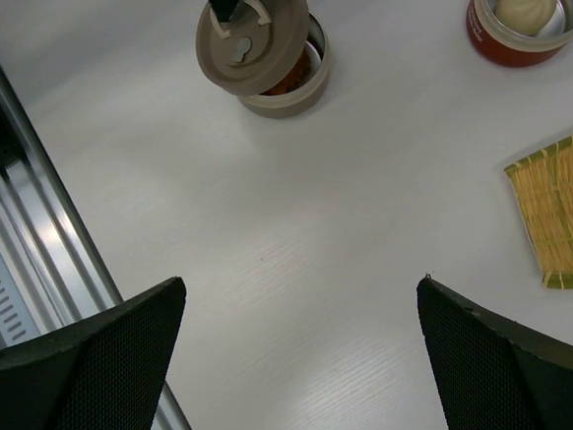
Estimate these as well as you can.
1. Suppose the lid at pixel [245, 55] were carried across to the other side of the gripper. Would the gripper then be to the left of it, as the camera sees it?
yes
2. From the camera's view, which side of the gripper is the lid not on, left or right?
right
